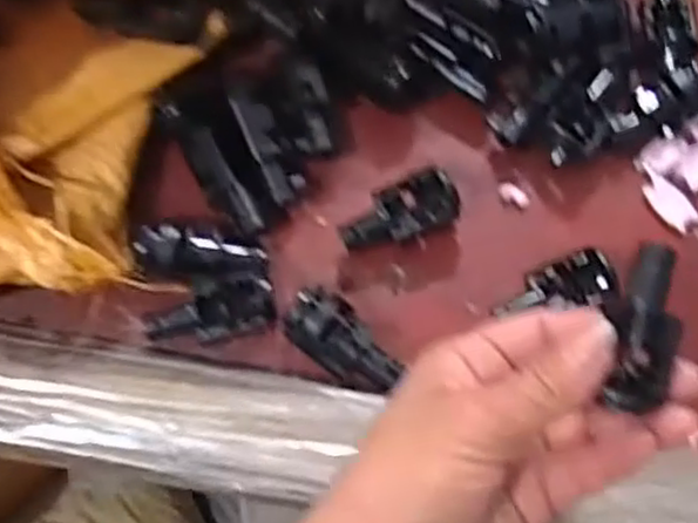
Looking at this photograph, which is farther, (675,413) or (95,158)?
(95,158)

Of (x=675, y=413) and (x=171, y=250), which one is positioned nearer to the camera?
(x=675, y=413)

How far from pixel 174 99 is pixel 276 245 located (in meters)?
0.078

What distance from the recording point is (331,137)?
37.2cm

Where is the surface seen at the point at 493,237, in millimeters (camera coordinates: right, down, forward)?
(66, -11, 365)

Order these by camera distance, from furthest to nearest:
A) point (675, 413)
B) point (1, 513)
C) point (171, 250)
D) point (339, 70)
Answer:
point (1, 513) → point (339, 70) → point (171, 250) → point (675, 413)

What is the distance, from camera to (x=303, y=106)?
0.367m

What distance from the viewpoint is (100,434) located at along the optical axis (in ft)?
1.075

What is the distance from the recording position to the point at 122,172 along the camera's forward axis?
355 millimetres

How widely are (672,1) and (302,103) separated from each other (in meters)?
0.189

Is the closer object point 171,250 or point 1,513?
point 171,250

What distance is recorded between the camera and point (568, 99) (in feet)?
1.201

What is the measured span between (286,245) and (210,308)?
0.044 m

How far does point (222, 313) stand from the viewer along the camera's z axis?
0.351 m

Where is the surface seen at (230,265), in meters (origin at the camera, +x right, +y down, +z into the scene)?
(-0.050, 0.001, 0.350)

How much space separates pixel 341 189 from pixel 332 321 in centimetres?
7.0

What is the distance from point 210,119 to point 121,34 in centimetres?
6.0

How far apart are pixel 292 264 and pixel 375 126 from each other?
78 mm

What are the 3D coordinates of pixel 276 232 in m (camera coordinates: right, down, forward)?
(-0.033, -0.013, 0.368)

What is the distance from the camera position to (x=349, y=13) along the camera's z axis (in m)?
0.376

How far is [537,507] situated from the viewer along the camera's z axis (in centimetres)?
26.4

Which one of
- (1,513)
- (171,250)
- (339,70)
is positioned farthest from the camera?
(1,513)

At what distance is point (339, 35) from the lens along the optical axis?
376 mm
